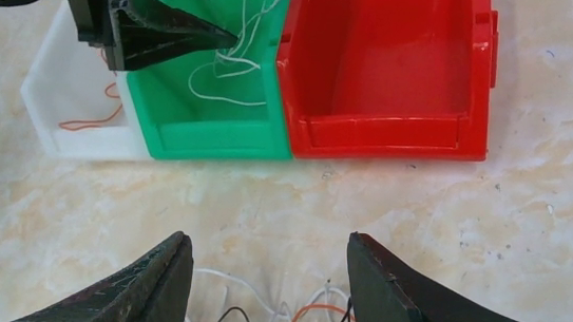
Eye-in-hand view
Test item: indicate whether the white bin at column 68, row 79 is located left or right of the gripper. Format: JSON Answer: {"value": "left"}
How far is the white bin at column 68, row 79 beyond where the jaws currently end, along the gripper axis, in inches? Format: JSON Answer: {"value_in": 10.1}
